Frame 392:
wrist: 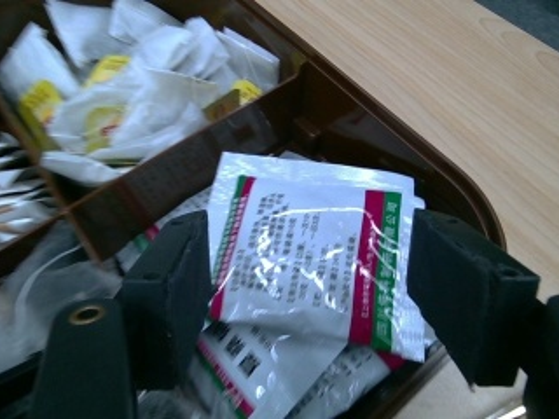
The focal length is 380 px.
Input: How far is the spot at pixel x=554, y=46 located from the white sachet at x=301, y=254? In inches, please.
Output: about 59.7 inches
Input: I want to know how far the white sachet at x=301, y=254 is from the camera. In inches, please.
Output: about 5.4 inches
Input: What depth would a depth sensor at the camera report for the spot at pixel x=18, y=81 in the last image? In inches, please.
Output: about 7.8 inches
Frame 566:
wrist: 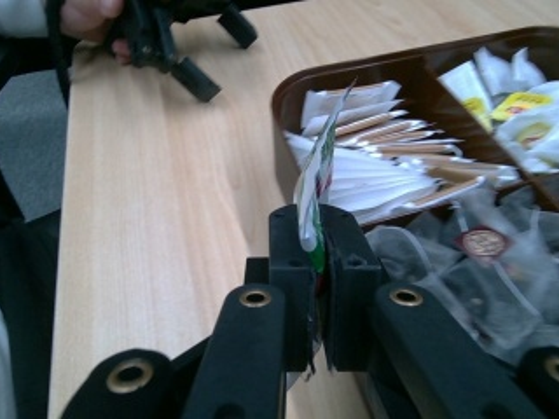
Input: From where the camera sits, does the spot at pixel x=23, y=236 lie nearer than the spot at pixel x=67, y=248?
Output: no
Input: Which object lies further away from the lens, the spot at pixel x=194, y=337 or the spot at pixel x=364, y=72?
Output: the spot at pixel x=364, y=72
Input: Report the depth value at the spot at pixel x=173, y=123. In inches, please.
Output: about 12.8 inches
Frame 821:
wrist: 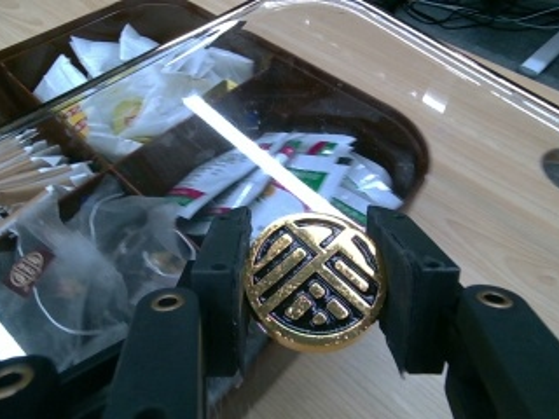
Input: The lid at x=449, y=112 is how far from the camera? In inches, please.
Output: about 11.9 inches
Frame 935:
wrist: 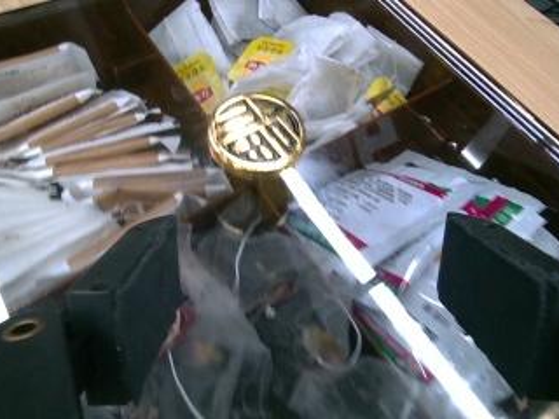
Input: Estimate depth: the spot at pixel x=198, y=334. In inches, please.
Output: about 4.7 inches
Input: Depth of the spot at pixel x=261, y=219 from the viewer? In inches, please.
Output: about 5.9 inches
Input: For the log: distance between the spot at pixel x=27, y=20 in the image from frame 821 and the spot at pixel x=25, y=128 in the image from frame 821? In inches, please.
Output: about 8.6 inches
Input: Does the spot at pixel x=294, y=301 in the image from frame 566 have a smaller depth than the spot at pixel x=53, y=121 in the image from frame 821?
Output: yes
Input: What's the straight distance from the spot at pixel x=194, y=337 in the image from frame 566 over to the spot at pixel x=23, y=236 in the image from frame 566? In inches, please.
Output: about 8.5 inches
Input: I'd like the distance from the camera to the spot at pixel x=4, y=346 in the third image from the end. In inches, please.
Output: about 9.2 inches
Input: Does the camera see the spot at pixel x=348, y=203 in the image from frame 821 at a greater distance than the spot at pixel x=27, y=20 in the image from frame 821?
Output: no
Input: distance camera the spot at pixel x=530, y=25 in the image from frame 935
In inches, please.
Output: about 12.3 inches
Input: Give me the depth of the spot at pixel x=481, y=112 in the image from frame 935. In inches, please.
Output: about 7.6 inches
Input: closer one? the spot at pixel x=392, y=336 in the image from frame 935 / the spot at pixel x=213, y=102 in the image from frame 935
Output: the spot at pixel x=392, y=336 in the image from frame 935
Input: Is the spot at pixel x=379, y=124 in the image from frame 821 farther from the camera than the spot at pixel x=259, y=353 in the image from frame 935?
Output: yes
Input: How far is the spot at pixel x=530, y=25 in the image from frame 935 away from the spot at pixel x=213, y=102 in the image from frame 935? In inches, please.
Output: about 11.2 inches
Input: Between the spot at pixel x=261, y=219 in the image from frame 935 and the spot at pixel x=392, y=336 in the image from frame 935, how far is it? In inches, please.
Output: about 2.6 inches
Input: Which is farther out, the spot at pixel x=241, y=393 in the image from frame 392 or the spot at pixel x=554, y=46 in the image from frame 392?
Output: the spot at pixel x=554, y=46 in the image from frame 392
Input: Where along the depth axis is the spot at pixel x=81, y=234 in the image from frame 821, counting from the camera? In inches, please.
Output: about 6.6 inches
